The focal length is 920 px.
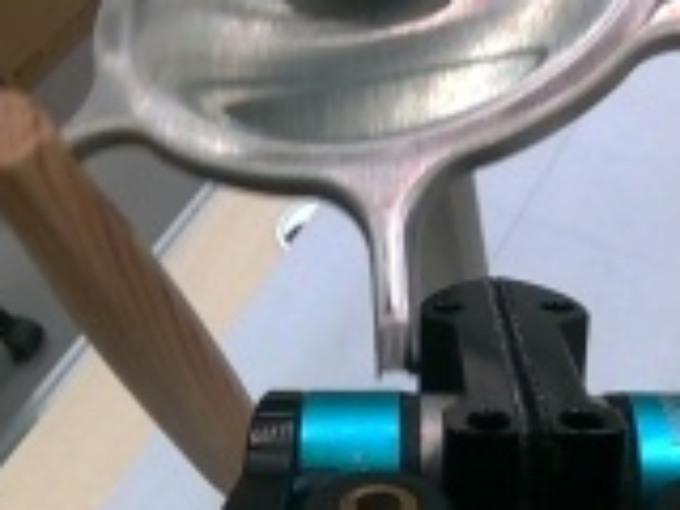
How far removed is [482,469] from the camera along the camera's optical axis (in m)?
0.08

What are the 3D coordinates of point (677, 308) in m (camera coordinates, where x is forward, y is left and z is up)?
(0.531, -0.200, -0.031)

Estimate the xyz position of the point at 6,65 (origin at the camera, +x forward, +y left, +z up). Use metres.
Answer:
(1.755, 0.609, 0.345)

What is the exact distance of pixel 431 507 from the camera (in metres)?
0.07

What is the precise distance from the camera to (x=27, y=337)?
1.41m

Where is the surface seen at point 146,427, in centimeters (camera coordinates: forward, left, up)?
(55.9, 11.6, -10.4)

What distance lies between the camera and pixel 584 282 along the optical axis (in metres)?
0.56

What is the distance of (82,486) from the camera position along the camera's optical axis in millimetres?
543

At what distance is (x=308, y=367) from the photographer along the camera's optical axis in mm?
559

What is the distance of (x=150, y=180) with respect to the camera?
1598 millimetres

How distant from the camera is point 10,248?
1.57 m

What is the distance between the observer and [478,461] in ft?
0.27
